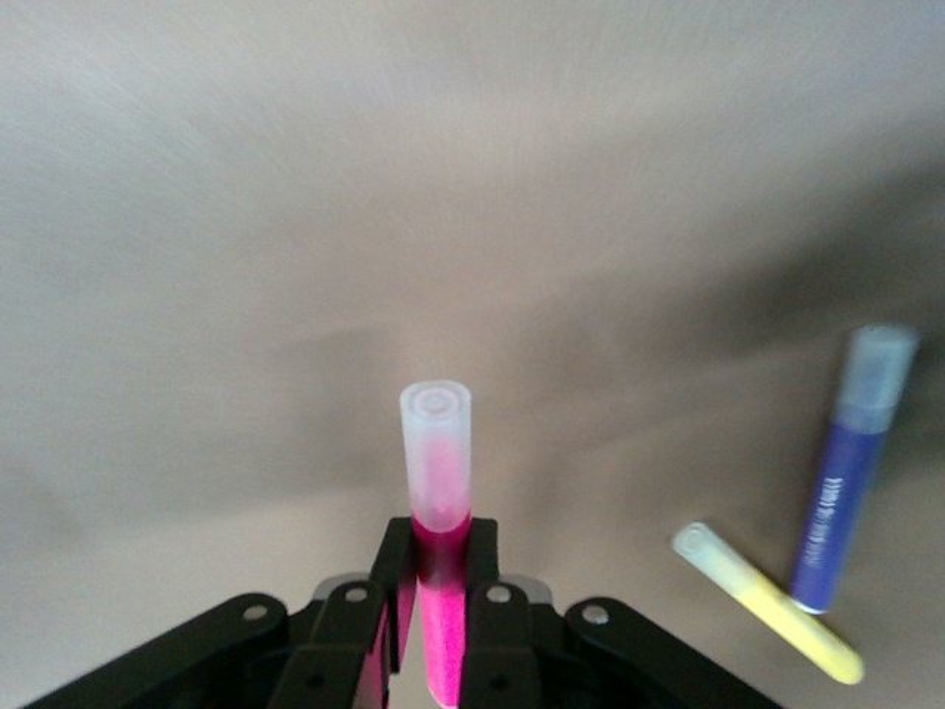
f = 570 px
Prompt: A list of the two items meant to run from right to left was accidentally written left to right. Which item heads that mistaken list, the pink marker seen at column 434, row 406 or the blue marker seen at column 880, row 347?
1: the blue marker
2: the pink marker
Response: 2

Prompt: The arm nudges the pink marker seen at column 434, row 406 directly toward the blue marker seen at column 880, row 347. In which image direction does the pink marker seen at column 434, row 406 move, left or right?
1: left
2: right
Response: 2

